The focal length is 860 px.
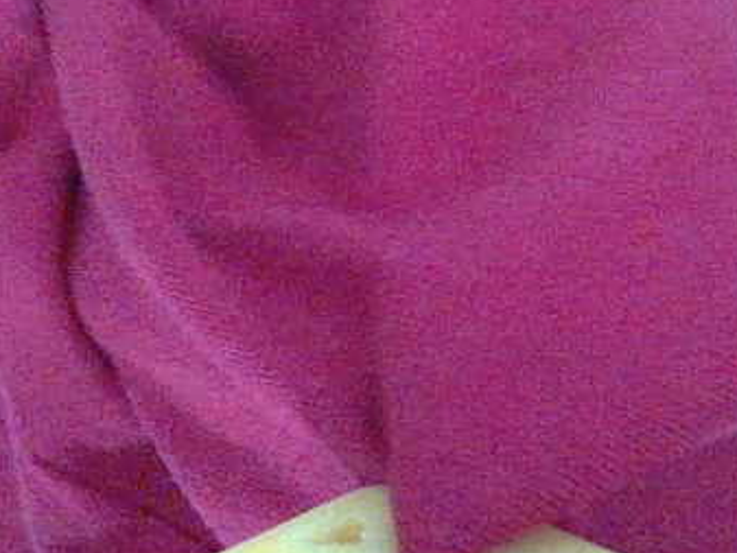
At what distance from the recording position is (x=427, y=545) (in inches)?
3.06

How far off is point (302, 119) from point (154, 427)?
68 millimetres

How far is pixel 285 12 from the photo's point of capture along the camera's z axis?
0.19 metres

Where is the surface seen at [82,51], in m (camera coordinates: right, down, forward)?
(-0.056, -0.044, 0.167)

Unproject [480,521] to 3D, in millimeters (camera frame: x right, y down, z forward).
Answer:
(11, 23, 82)

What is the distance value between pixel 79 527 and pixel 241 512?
4.0 cm

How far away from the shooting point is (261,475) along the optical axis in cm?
15.1

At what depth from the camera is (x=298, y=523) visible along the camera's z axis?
83mm

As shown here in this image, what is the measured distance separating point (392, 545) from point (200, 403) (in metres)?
0.08

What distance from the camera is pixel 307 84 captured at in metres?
0.18

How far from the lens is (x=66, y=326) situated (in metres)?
0.17

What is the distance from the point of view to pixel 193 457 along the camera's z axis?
0.514 feet

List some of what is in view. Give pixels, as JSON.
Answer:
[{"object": "t-shirt", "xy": [484, 189]}]

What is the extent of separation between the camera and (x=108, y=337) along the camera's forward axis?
0.17 metres
